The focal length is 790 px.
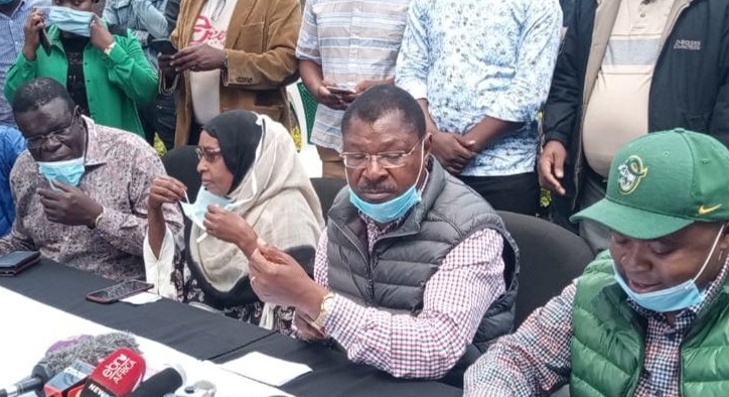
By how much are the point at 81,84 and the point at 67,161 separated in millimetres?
985

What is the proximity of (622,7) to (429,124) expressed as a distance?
76 cm

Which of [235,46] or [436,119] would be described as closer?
[436,119]

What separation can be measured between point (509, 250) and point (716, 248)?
2.21 feet

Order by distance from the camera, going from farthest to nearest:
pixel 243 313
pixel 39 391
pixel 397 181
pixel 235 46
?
pixel 235 46 > pixel 243 313 > pixel 397 181 > pixel 39 391

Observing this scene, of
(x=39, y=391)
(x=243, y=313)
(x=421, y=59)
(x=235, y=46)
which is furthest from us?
(x=235, y=46)

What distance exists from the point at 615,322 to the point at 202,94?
2.59 meters

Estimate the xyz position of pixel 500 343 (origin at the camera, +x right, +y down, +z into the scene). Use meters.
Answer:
(0.29, 0.31, 1.68)

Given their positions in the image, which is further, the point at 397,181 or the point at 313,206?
the point at 313,206

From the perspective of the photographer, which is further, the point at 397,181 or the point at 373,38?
the point at 373,38

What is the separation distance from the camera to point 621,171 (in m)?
1.44

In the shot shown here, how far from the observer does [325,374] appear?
1761 mm

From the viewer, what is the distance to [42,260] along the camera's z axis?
2650 millimetres

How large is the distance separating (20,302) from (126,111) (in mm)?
1654

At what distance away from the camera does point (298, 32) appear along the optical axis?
11.8ft

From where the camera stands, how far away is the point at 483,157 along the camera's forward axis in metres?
2.83

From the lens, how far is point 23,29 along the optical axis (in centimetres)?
387

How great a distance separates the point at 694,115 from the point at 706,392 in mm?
1342

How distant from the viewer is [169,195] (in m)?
2.51

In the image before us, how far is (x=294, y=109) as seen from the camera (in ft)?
19.2

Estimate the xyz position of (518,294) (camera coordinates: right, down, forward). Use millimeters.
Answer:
(427, 268, 2200)

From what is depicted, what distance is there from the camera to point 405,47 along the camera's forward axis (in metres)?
3.01

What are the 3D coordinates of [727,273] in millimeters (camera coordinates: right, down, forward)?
(652, 135, 1414)
